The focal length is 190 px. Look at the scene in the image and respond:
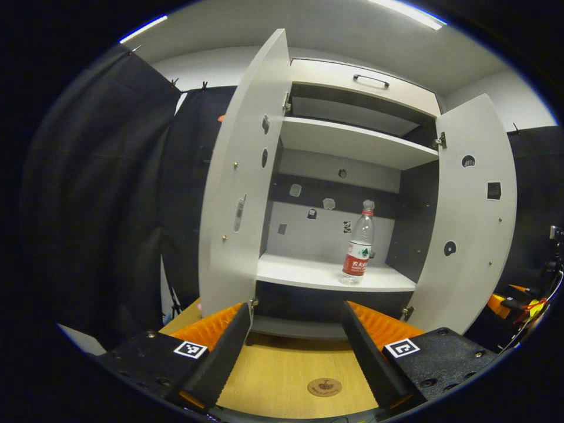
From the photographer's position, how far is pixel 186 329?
3.46 inches

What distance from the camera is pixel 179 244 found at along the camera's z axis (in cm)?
97.3

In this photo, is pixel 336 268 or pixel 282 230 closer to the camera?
pixel 336 268

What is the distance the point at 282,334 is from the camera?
43.7cm

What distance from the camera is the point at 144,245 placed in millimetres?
788

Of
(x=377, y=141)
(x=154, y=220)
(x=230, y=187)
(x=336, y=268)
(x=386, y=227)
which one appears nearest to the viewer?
(x=230, y=187)

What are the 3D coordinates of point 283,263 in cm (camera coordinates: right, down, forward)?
(0.3, 19.2, 59.1)

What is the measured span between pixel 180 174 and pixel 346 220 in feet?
3.073

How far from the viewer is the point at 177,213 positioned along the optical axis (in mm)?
972

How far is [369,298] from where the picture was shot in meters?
0.607

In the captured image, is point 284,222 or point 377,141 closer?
point 377,141

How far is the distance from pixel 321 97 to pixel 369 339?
70.9 centimetres

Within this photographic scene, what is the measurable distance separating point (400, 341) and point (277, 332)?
0.497 metres

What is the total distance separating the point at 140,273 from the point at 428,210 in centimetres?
129.3

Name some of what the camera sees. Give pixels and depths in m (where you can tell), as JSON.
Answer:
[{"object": "single white cabinet", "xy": [355, 144], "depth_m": 0.539}, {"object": "wooden table", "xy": [285, 376]}]

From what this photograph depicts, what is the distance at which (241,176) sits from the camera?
0.254 metres

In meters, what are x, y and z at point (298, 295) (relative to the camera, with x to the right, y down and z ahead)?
(0.061, 0.372, 0.662)

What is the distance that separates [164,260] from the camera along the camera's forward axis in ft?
3.018
